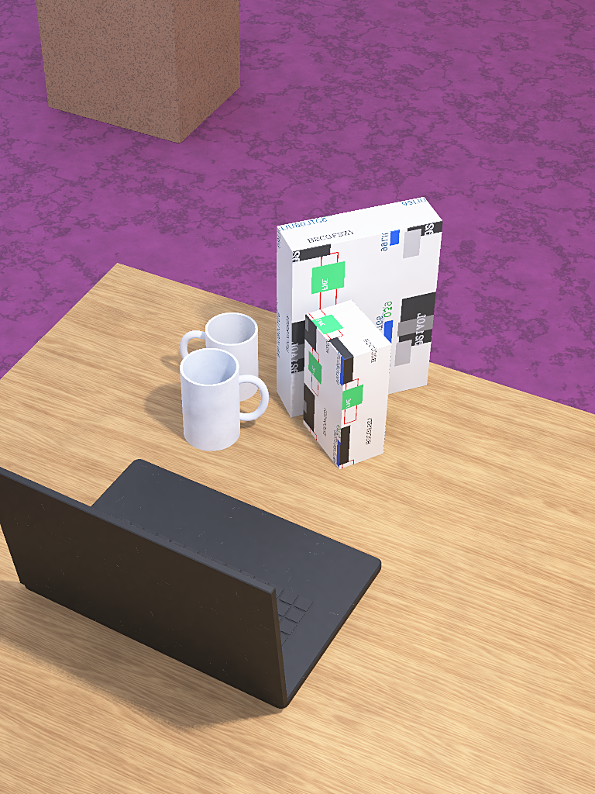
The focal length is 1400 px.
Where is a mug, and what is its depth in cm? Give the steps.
Position in the image: (217, 402)
Edge pixels: (222, 349), (228, 447)
Span in pixels = √((228 − 222)² + (447 − 349)²) = 98 px
Actual span ≈ 12.5 cm
Distance from the camera = focal length × actual span ÷ span in pixels = 1400 × 12.5 ÷ 98 = 178.6 cm
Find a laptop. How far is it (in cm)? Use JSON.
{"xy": [186, 584], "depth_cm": 138.5}
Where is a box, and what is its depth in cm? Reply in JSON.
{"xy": [366, 274], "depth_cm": 170.5}
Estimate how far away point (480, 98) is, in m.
4.21
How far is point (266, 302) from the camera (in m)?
3.45
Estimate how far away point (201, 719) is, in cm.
146.7
